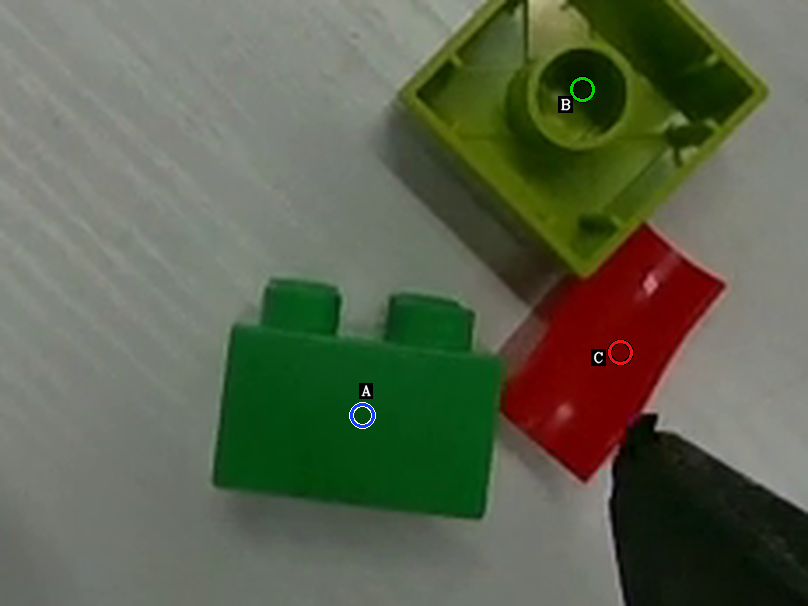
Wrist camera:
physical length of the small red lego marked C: 3.0 cm.
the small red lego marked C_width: 1.7 cm.
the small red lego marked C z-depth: 17.4 cm.
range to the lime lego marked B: 16.8 cm.
